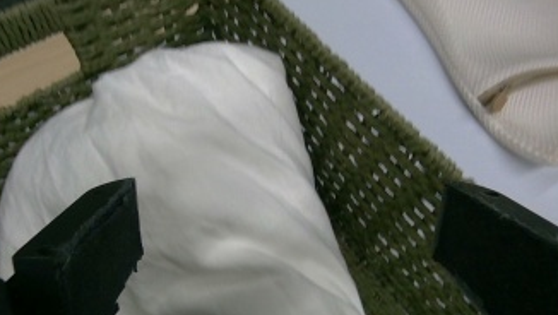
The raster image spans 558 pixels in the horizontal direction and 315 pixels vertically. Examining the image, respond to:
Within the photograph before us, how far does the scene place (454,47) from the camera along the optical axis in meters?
0.33

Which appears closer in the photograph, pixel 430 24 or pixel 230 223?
pixel 230 223

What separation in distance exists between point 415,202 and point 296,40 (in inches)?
4.10

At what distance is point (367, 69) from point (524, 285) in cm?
27.9

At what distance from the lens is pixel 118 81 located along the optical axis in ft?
0.66

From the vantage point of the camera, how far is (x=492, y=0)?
1.199ft

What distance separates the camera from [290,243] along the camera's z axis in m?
0.17

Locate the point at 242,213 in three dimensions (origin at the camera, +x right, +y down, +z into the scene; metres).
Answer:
(-0.018, 0.026, 0.172)

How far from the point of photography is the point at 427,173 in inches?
6.64

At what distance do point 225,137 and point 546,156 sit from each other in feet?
0.78

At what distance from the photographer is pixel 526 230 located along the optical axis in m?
0.07

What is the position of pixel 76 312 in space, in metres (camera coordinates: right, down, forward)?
(-0.037, 0.028, 0.064)

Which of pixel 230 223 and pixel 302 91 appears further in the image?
pixel 302 91

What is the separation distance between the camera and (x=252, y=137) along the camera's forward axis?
0.637 ft

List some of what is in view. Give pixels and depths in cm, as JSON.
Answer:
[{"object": "white cloth", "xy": [219, 226], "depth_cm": 17.0}]

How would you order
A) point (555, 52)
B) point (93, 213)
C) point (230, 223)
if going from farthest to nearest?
point (555, 52) > point (230, 223) > point (93, 213)

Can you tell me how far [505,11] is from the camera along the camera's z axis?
36.2cm

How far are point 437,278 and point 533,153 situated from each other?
151 mm
